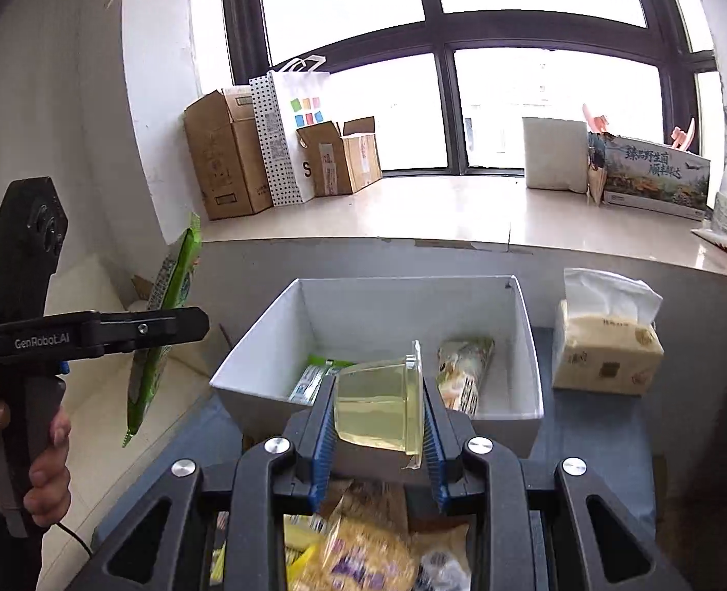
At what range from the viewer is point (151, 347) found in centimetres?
13.6

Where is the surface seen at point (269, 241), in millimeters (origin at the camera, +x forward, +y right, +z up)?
(610, -189, 109)

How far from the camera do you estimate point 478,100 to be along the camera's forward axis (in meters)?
0.770

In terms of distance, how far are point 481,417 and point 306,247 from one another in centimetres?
45.7

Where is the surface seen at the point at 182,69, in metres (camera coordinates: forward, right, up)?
(0.710, -0.600, 0.745)

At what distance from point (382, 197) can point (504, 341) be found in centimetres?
48.5

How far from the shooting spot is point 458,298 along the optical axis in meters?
0.373

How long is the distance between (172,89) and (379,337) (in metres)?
0.989

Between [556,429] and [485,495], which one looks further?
[556,429]

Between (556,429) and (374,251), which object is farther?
(374,251)

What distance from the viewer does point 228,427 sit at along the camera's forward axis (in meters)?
0.365

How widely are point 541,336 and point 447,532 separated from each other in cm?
32.0

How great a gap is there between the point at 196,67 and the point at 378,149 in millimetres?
715

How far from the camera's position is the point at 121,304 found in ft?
3.439

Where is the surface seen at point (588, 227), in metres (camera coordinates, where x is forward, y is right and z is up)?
(0.421, 0.373, 0.117)

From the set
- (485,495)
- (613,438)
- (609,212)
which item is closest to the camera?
(485,495)

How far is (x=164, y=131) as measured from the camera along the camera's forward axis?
731mm

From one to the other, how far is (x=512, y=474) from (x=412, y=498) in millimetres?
241

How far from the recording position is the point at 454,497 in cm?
6.3

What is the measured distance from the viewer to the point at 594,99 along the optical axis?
1.943 feet

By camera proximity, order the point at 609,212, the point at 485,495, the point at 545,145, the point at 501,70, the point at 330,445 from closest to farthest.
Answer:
the point at 485,495, the point at 330,445, the point at 609,212, the point at 545,145, the point at 501,70

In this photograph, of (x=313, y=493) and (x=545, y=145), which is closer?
(x=313, y=493)

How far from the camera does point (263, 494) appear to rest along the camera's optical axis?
60 mm
